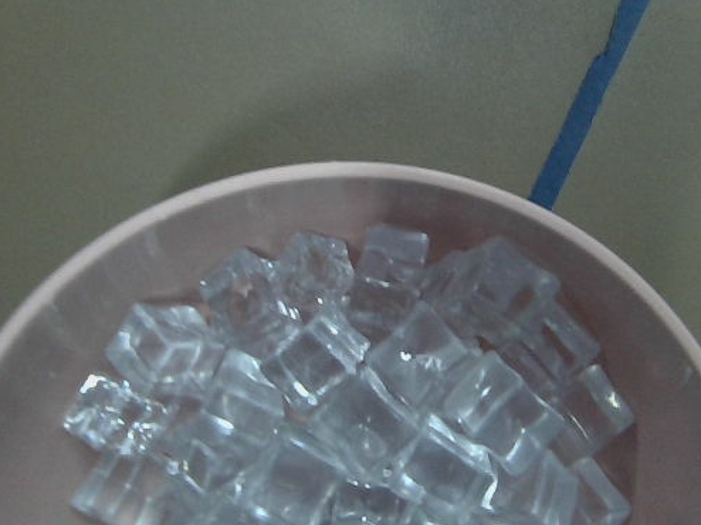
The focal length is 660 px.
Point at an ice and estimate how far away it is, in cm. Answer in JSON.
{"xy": [165, 352], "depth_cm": 19.5}
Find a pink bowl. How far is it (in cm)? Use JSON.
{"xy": [4, 477], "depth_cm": 17.1}
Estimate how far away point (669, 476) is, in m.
0.183
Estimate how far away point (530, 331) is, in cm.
19.1
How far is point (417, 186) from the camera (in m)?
0.155
